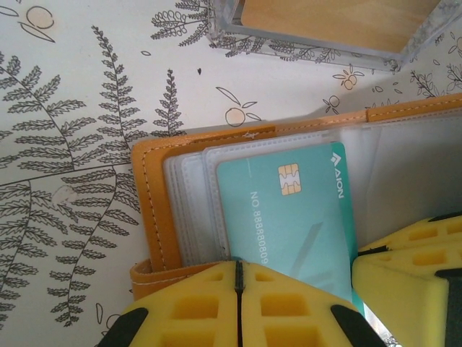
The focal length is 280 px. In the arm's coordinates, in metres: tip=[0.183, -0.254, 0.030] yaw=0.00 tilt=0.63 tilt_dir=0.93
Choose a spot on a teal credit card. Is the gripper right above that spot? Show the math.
Teal credit card: pixel (289, 217)
Where the gripper would land: (219, 263)
Error right in the image: about 0.022 m
Error up in the image: about 0.019 m
Image right, in the arm's axes = (cos(yaw), sin(yaw)) = (cos(0.00), sin(0.00)) = (1.000, 0.000)
Image up, in the arm's axes = (-sin(yaw), cos(yaw)) = (0.000, 1.000)
Move = error right * image right + error up * image up = 0.022 * (1.000, 0.000) + 0.019 * (0.000, 1.000) = (0.022, 0.019) m
Target = tip + move = (0.183, -0.254) + (0.022, 0.019) = (0.205, -0.235) m
Length of the move = sqrt(0.022^2 + 0.019^2) = 0.029 m
Lined up (within 0.02 m)? 0.029 >= 0.02, so no
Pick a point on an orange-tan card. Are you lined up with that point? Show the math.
Orange-tan card: pixel (332, 18)
Where the gripper would land: (219, 263)
Error right in the image: about 0.042 m
Error up in the image: about 0.097 m
Image right, in the arm's axes = (cos(yaw), sin(yaw)) = (cos(0.00), sin(0.00)) = (1.000, 0.000)
Image up, in the arm's axes = (-sin(yaw), cos(yaw)) = (0.000, 1.000)
Move = error right * image right + error up * image up = 0.042 * (1.000, 0.000) + 0.097 * (0.000, 1.000) = (0.042, 0.097) m
Target = tip + move = (0.183, -0.254) + (0.042, 0.097) = (0.225, -0.157) m
Length of the move = sqrt(0.042^2 + 0.097^2) = 0.106 m
Lined up (within 0.02 m)? 0.106 >= 0.02, so no
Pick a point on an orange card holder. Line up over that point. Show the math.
Orange card holder: pixel (155, 210)
Where the gripper would land: (219, 263)
Error right in the image: about -0.025 m
Error up in the image: about 0.023 m
Image right, in the arm's axes = (cos(yaw), sin(yaw)) = (cos(0.00), sin(0.00)) = (1.000, 0.000)
Image up, in the arm's axes = (-sin(yaw), cos(yaw)) = (0.000, 1.000)
Move = error right * image right + error up * image up = -0.025 * (1.000, 0.000) + 0.023 * (0.000, 1.000) = (-0.025, 0.023) m
Target = tip + move = (0.183, -0.254) + (-0.025, 0.023) = (0.158, -0.231) m
Length of the move = sqrt((-0.025)^2 + 0.023^2) = 0.034 m
Lined up to begin with (within 0.02 m)? 0.034 >= 0.02, so no
